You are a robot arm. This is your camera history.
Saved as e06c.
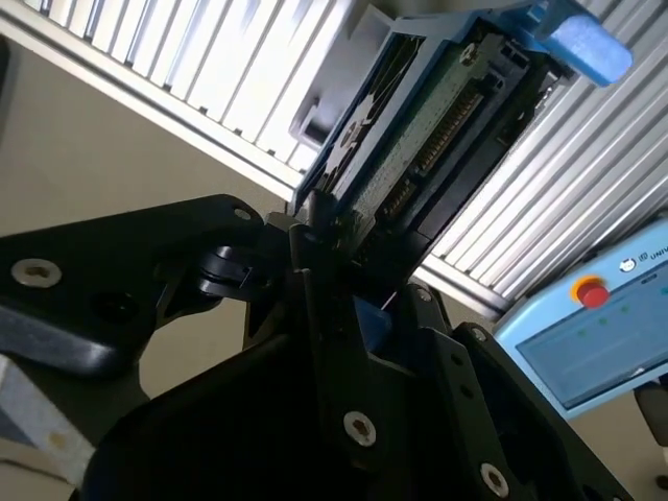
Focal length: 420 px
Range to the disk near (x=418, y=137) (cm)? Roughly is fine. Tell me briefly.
Around 12 centimetres.
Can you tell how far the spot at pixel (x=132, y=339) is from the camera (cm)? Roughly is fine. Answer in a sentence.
The spot at pixel (x=132, y=339) sits about 7 centimetres away.
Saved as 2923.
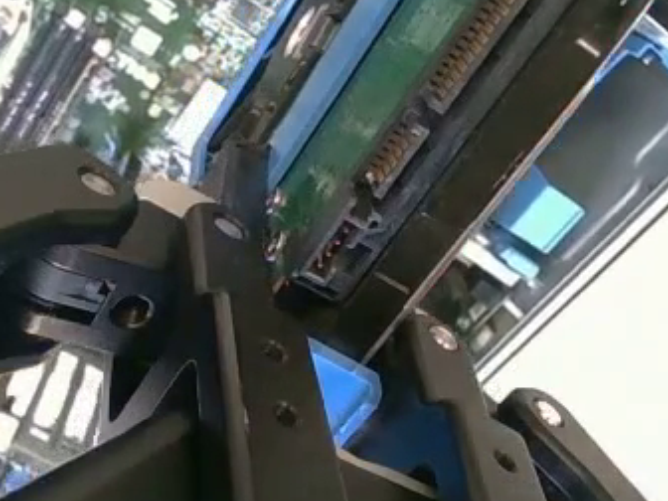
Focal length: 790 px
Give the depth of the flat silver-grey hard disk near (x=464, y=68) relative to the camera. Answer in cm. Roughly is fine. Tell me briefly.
Somewhere near 12 centimetres.
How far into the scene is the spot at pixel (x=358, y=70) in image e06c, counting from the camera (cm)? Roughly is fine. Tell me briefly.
Looks like 39 centimetres.
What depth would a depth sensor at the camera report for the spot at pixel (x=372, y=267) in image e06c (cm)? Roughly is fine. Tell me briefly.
13 centimetres, roughly.
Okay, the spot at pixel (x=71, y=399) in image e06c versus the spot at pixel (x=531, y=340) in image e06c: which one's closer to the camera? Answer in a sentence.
Pretty sure it's the spot at pixel (x=71, y=399) in image e06c.
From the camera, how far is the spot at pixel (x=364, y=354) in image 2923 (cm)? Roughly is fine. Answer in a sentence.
Its depth is about 13 centimetres.
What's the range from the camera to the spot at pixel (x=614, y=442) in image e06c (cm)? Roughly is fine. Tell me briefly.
Roughly 202 centimetres.
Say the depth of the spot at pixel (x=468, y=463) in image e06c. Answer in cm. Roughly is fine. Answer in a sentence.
The spot at pixel (x=468, y=463) in image e06c sits about 7 centimetres away.
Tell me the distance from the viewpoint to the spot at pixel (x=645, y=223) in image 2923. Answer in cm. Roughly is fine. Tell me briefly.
Looks like 35 centimetres.
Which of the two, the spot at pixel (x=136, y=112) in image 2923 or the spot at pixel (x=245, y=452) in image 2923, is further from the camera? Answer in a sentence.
The spot at pixel (x=136, y=112) in image 2923 lies farther out.
